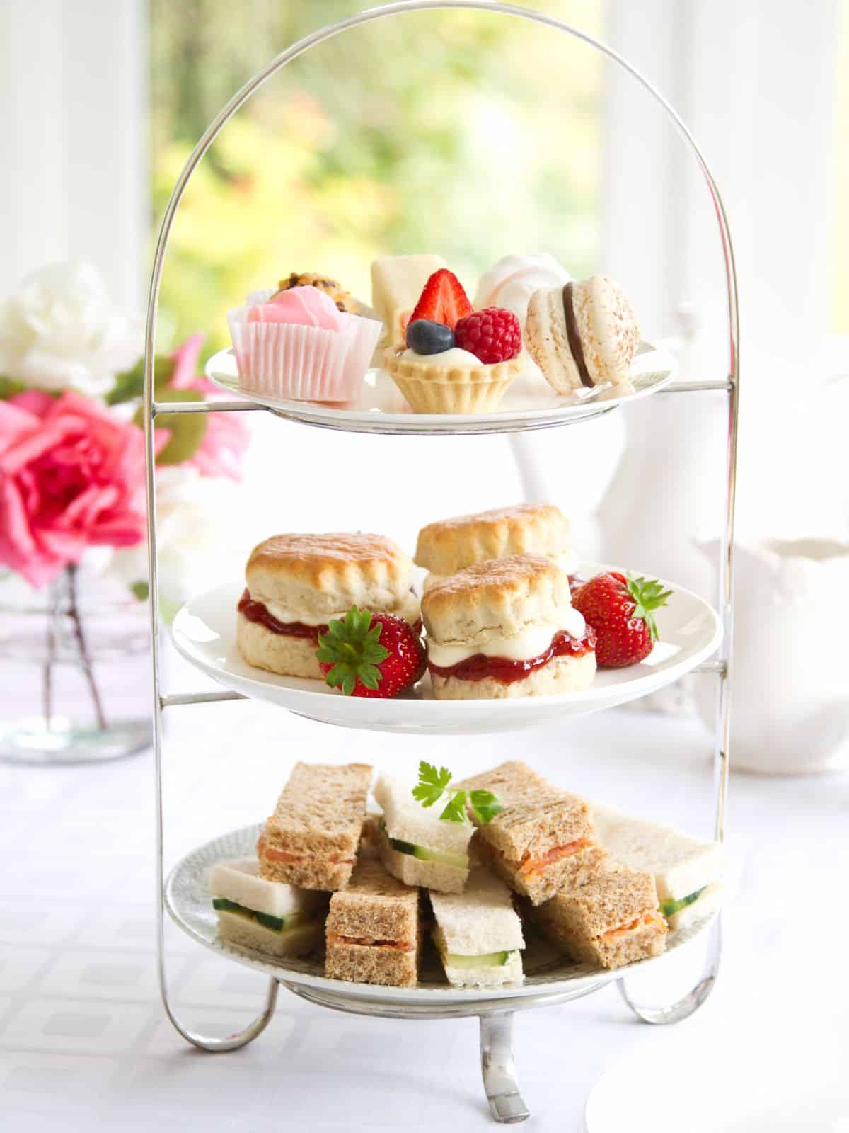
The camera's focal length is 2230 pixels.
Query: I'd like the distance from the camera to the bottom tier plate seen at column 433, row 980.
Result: 31.9 inches
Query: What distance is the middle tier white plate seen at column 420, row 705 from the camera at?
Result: 29.9 inches
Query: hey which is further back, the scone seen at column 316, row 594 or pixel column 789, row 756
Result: pixel column 789, row 756
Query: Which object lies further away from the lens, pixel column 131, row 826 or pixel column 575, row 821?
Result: pixel column 131, row 826
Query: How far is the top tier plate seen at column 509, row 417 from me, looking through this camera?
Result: 29.1 inches
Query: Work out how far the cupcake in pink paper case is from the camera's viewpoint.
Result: 30.6 inches
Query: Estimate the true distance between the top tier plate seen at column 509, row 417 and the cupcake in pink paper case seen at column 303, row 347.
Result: 3.3 inches
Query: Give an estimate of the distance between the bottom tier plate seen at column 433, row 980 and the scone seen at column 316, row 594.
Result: 5.8 inches
